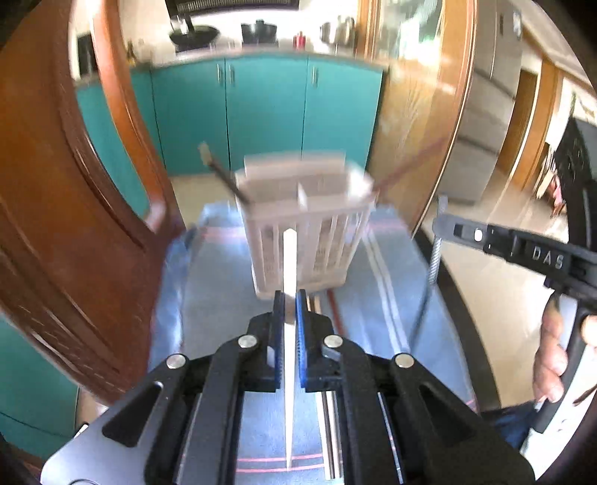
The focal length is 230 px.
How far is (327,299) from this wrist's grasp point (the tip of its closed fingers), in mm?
192

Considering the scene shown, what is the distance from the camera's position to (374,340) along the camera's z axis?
0.263 meters

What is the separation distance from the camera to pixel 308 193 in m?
0.270

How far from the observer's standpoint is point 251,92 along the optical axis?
38.88 inches

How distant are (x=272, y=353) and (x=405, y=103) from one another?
3.966ft

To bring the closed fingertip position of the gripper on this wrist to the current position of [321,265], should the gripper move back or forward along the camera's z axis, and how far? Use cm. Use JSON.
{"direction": "forward", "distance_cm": 13.9}

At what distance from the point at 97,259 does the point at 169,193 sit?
0.187 m

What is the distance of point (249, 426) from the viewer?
18.4 centimetres

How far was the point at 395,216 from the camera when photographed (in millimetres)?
426

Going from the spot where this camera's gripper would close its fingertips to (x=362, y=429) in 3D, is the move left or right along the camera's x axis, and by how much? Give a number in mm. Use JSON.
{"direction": "right", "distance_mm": 19}

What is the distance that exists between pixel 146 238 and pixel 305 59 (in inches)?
44.85

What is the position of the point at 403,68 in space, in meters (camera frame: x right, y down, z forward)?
(0.574, -0.870, 0.799)

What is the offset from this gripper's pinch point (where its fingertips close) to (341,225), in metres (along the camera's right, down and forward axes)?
(0.054, -0.051, 0.098)

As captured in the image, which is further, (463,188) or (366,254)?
(463,188)

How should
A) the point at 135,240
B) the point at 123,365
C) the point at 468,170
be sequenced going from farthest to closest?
1. the point at 468,170
2. the point at 135,240
3. the point at 123,365

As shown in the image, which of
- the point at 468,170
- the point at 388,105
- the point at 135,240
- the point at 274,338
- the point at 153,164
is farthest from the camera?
the point at 468,170

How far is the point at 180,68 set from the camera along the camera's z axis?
826 mm

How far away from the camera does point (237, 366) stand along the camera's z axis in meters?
0.066

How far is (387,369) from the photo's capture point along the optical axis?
66mm

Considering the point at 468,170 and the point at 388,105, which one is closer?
the point at 388,105

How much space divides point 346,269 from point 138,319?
0.851ft

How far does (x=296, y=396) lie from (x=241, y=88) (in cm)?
124.3

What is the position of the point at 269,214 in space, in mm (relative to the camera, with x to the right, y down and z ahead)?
(-17, -23, 197)

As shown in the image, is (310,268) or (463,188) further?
(463,188)

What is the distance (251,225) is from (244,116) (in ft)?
3.650

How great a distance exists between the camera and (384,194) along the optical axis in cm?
119.7

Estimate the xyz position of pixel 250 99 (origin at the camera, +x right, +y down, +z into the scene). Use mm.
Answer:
(-202, -737, 1015)
